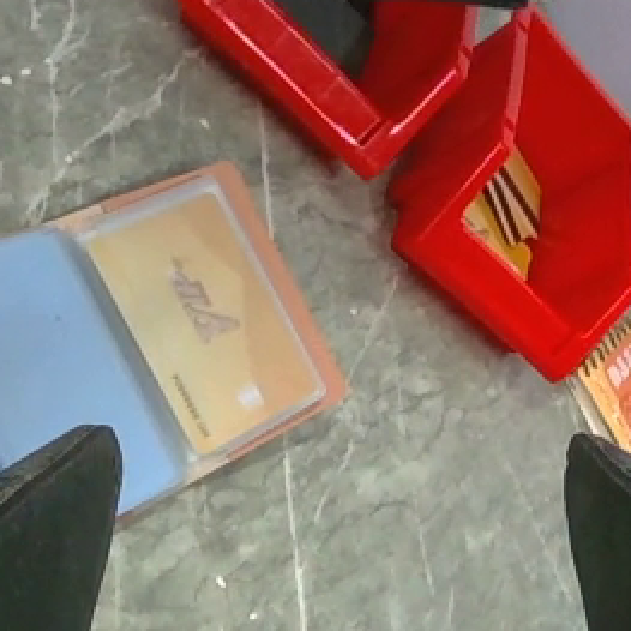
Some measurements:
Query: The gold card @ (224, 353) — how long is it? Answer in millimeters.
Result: About 90 millimeters.
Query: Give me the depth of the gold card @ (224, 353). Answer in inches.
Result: About 13.0 inches.
